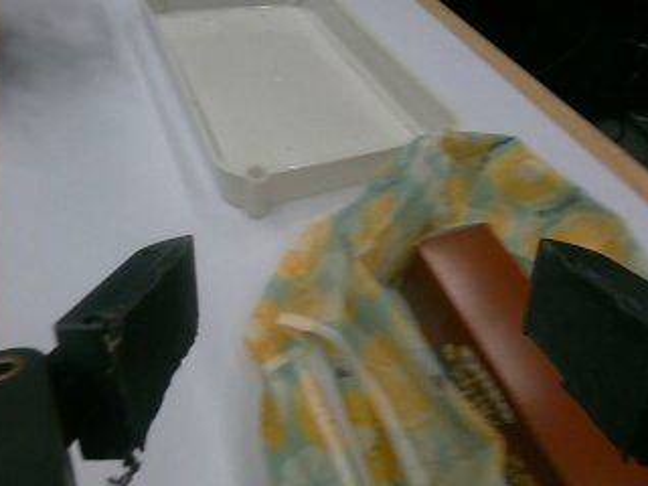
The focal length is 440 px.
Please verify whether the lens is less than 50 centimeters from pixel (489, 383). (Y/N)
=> Y
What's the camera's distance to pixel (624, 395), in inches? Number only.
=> 2.7
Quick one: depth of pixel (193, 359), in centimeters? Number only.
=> 24.4
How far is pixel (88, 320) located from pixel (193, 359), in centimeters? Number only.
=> 19.1
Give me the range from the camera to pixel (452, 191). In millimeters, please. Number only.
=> 309
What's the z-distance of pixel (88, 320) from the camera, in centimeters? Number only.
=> 6.4
